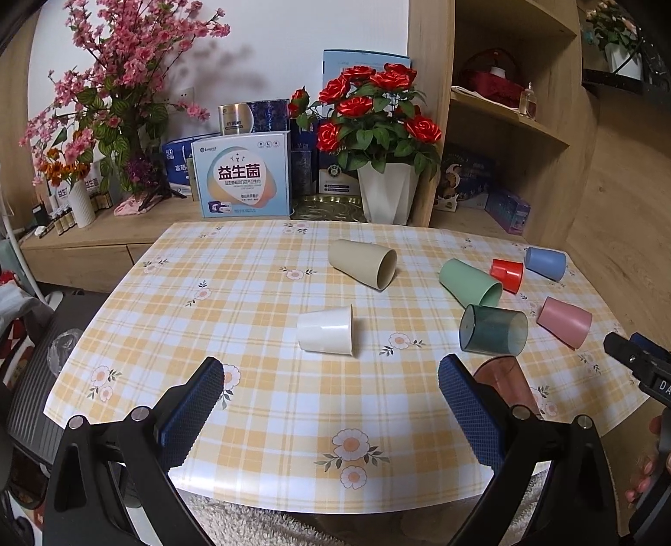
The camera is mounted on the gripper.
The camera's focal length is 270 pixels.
For this image, determine the depth of the spot at column 257, row 365. Report lengths in centimeters. Reply in plain English.
The range from the camera to the spot at column 257, row 365 is 31.6 centimeters.
Depth to the spot at column 122, row 304, please. Report lengths in centimeters. Reply in plain English.
The distance between the lens and the spot at column 122, row 304 is 37.7 centimeters.
What distance separates the spot at column 471, row 256 from the camera? Report lengths in centimeters. Reply in plain English.
The picture puts the spot at column 471, row 256 at a depth of 56.7 centimeters.
